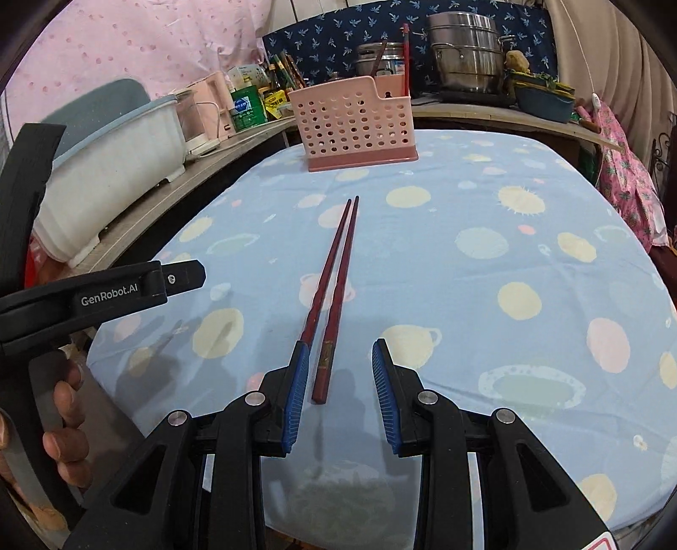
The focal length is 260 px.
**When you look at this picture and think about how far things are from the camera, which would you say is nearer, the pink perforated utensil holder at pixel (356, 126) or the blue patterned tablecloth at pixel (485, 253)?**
Weighing the pink perforated utensil holder at pixel (356, 126) against the blue patterned tablecloth at pixel (485, 253) for camera distance, the nearer is the blue patterned tablecloth.

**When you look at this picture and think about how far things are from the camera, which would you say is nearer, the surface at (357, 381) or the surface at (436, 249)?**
Weighing the surface at (357, 381) against the surface at (436, 249) for camera distance, the nearer is the surface at (357, 381).

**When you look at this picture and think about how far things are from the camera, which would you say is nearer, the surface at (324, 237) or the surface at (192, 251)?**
Weighing the surface at (324, 237) against the surface at (192, 251) for camera distance, the nearer is the surface at (324, 237).

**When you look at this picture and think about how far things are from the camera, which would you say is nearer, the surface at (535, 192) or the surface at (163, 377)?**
Weighing the surface at (535, 192) against the surface at (163, 377) for camera distance, the nearer is the surface at (163, 377).

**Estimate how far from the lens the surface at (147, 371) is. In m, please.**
The surface at (147, 371) has a depth from the camera of 0.177 metres.

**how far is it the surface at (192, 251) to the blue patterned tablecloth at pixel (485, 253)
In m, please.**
Measured point to point, the surface at (192, 251) and the blue patterned tablecloth at pixel (485, 253) are 0.341 metres apart.

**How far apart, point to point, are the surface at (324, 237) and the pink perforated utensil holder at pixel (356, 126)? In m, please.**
The distance from the surface at (324, 237) to the pink perforated utensil holder at pixel (356, 126) is 0.215 metres.

